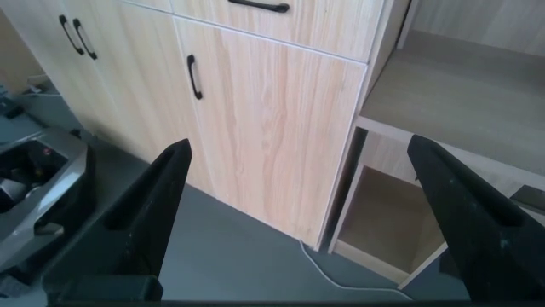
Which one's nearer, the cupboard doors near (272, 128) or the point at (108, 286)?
the point at (108, 286)
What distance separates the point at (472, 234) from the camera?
about 0.087 meters
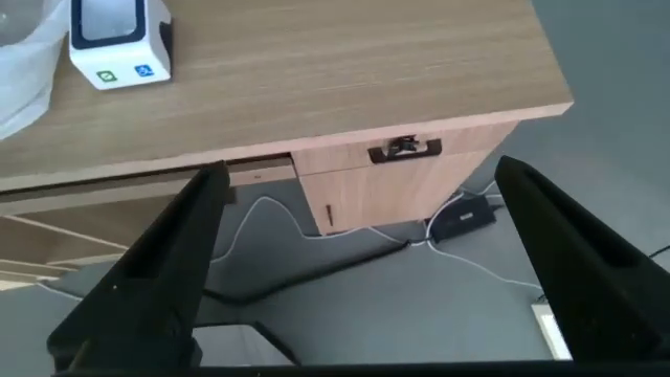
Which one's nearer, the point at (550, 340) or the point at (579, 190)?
the point at (550, 340)
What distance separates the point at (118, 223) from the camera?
about 0.870 meters
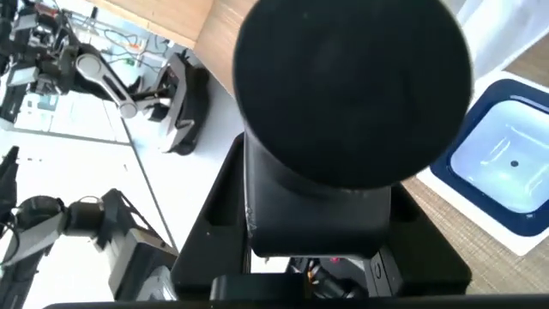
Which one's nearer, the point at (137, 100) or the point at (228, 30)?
the point at (228, 30)
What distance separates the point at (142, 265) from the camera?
about 0.547 meters
